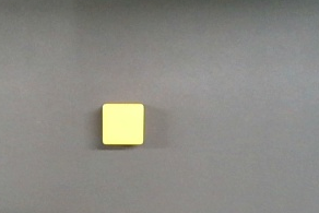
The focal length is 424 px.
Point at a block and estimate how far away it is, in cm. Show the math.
Location: (122, 123)
Edges: (102, 124), (144, 124)
Size in the image = 144 - 102 = 42 px
Physical size ≈ 5.2 cm
Depth = focal length · physical size / size in the image = 424 · 5.2 / 42 = 52.5 cm
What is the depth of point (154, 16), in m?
0.55
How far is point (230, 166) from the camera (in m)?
0.57
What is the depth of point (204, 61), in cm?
55.4
